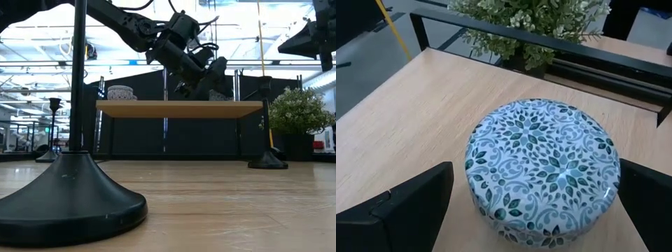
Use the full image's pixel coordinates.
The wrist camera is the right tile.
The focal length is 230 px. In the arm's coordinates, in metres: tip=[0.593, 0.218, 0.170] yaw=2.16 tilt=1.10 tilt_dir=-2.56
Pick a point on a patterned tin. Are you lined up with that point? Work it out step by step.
Patterned tin: pixel (544, 171)
Going straight down, the gripper lands at: (531, 167)
Gap right in the picture ≈ 0.002 m
Gap up in the picture ≈ -0.017 m
Picture right, in the arm's axes = (cos(yaw), sin(yaw)) = (cos(2.16), sin(2.16)) = (-0.556, 0.831)
Picture up, in the arm's axes = (-sin(yaw), cos(yaw)) = (-0.831, -0.556)
Move = gap right × picture right + gap up × picture up = 0.002 × (-0.556, 0.831) + (-0.017) × (-0.831, -0.556) = (0.013, 0.011) m
Target = tip + move = (0.593, 0.218) + (0.013, 0.011) = (0.606, 0.229) m
Distance to move = √(0.013² + 0.011²) = 0.017 m
Lined up (within 0.02 m)? 0.017 < 0.02, so yes
